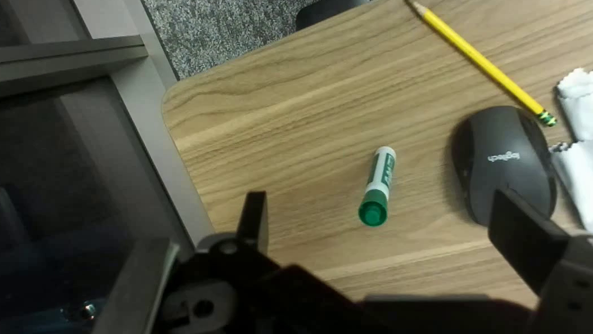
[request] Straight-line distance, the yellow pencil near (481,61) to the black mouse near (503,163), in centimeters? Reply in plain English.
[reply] They're about 7.7 cm apart.
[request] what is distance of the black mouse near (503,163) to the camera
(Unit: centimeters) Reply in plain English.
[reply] 29.5 cm.
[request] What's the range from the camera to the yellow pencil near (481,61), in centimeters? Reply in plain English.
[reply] That's 30.4 cm.
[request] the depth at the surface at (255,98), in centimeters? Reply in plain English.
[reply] Somewhere near 36.9 cm.
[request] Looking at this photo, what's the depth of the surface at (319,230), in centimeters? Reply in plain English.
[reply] Maybe 39.8 cm.
